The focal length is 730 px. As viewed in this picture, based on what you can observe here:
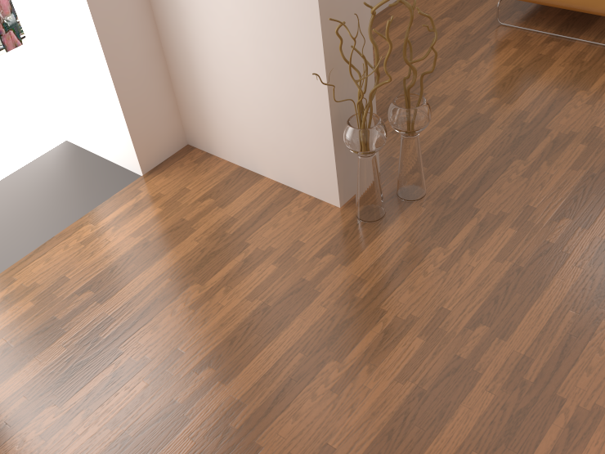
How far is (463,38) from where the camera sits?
15.9 feet

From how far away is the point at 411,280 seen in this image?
126 inches

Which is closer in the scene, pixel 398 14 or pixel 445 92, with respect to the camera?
pixel 445 92

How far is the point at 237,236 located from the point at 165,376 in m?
0.86

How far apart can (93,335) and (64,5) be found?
5.30 feet

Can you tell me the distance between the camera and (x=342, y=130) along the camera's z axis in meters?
3.42

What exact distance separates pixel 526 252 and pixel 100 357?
1.93m

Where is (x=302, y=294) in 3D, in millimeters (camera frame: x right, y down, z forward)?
(-1, 298, 3226)

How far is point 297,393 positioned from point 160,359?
24.3 inches

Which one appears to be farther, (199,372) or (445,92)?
(445,92)

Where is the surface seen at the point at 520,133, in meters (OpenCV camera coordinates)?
(1.20, -0.51, 3.96)

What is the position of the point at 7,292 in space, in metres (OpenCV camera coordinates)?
(-1.39, 0.31, 3.46)

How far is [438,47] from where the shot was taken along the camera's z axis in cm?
480

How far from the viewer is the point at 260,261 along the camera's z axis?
3420mm

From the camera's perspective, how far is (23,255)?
452 centimetres

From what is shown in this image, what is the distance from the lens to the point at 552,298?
3033 mm

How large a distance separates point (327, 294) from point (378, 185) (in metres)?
0.60

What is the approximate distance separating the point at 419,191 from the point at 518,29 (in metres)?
1.93

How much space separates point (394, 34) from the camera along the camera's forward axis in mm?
5013

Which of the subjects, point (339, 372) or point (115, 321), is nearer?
point (339, 372)

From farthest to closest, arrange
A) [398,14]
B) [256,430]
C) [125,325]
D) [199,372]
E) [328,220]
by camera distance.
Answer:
[398,14] → [328,220] → [125,325] → [199,372] → [256,430]

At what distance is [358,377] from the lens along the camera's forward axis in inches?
112

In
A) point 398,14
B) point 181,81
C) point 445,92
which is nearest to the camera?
point 181,81
